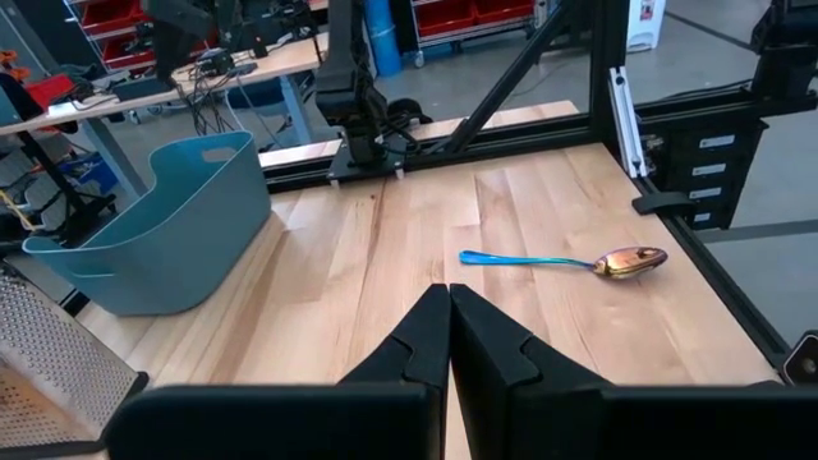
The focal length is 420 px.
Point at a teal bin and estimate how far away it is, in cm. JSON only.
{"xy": [157, 260], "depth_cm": 43.8}
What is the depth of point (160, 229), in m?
0.43
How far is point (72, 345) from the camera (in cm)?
35.1
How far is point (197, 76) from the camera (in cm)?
202.3
